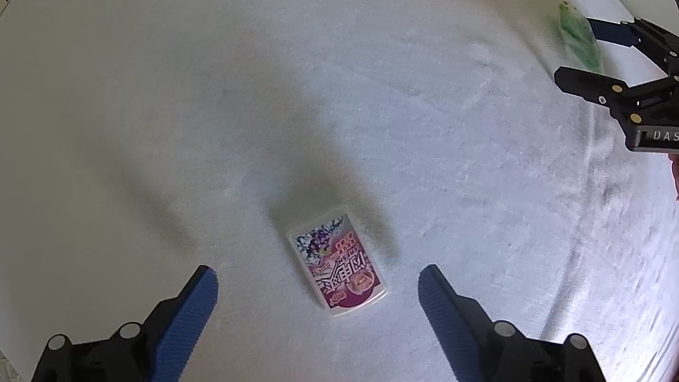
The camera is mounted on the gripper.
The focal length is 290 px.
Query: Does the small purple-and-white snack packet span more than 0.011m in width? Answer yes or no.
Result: Yes
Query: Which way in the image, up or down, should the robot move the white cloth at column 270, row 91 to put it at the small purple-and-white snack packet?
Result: down
